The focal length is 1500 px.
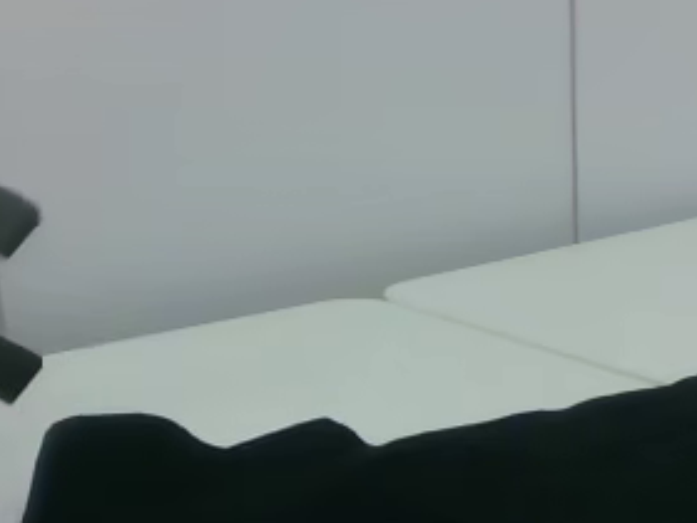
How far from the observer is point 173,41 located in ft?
2.872

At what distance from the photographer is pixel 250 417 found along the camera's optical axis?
2.248 ft

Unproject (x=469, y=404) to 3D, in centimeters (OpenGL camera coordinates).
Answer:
(5.5, -6.5, -67.7)

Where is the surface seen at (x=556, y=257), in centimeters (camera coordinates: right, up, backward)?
(13.2, 0.2, -96.2)

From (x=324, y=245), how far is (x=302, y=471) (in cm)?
37.4

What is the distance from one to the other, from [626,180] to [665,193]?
0.036 m

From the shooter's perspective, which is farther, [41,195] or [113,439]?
[41,195]

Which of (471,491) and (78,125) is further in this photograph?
(78,125)

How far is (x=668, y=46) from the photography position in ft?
3.368

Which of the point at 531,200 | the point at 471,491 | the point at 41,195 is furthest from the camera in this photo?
the point at 531,200

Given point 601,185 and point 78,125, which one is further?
point 601,185

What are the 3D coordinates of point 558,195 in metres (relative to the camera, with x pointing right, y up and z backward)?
(0.140, 0.044, -1.011)

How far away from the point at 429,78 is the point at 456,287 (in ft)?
0.453

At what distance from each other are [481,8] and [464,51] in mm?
28

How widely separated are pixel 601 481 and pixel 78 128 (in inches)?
16.56

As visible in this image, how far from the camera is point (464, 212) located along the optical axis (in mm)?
981

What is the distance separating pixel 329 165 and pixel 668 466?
410mm

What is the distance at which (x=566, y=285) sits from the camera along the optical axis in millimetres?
890

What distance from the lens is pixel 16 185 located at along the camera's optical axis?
848mm

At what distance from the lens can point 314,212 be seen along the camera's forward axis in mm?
933

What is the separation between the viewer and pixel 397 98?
3.100 ft

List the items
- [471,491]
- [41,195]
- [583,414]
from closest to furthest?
[471,491], [583,414], [41,195]

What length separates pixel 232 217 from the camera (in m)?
0.910
